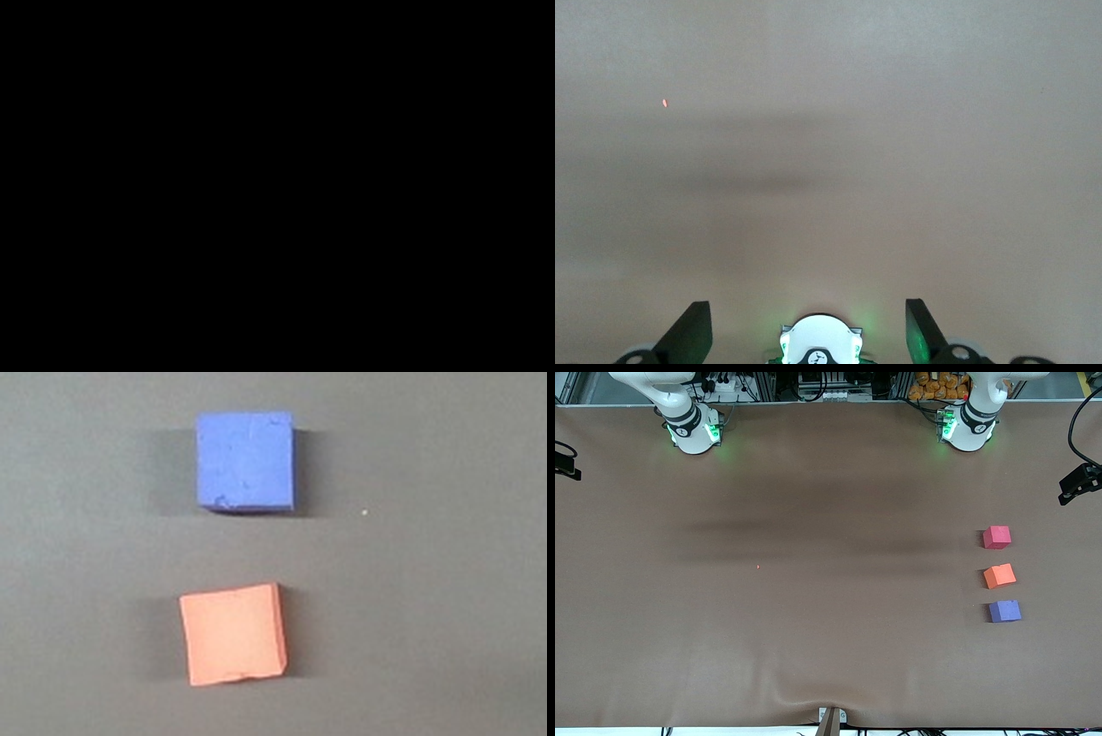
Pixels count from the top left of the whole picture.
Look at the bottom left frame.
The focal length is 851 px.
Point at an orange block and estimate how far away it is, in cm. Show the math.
Position in the image: (234, 638)
Endpoints: (183, 640), (283, 629)
Size in pixels = √((283 - 183)² + (640 - 629)²) = 101 px
True size ≈ 6.6 cm
Depth = focal length × true size / size in pixels = 851 × 6.6 / 101 = 55.6 cm
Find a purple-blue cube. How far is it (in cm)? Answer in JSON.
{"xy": [248, 462], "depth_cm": 54.6}
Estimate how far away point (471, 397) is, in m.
0.591
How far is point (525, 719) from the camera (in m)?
0.617
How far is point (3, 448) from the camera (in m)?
0.605
